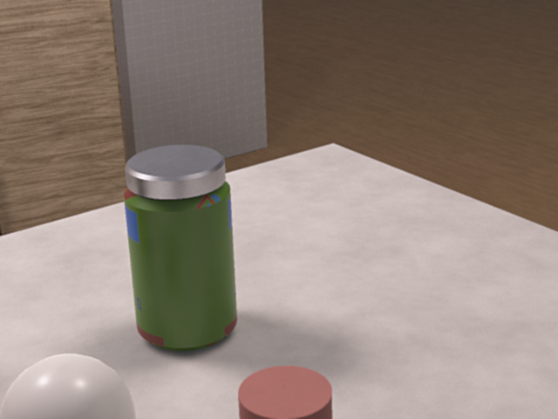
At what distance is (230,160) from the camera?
299.0cm

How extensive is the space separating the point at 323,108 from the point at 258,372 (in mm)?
3164

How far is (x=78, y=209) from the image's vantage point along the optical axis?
182.9 centimetres

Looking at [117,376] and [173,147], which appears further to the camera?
[173,147]

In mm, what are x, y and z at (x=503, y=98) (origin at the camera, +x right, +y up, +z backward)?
(810, 401, -3504)

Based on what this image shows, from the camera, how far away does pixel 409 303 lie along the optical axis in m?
0.65

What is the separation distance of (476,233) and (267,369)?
0.46m

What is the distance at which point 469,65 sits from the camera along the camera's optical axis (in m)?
3.94

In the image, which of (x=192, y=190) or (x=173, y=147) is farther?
(x=173, y=147)

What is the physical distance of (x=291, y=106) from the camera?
3.49 meters

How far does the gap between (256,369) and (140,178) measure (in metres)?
0.13

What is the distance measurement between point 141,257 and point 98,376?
0.12 meters

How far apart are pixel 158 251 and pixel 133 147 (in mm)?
2264

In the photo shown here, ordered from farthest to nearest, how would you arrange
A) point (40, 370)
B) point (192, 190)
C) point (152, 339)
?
1. point (152, 339)
2. point (192, 190)
3. point (40, 370)

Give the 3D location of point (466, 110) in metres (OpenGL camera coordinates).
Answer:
(0.655, 0.345, -3.383)

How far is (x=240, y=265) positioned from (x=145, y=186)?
0.17m

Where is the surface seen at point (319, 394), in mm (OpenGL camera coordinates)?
(13, -58, -306)

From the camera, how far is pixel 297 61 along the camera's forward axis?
4073 mm

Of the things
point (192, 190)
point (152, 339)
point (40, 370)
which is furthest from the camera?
point (152, 339)

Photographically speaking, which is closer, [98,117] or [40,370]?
[40,370]

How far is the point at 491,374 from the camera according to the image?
0.57 metres

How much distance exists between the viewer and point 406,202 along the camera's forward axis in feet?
2.66

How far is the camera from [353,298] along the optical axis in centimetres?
66.0
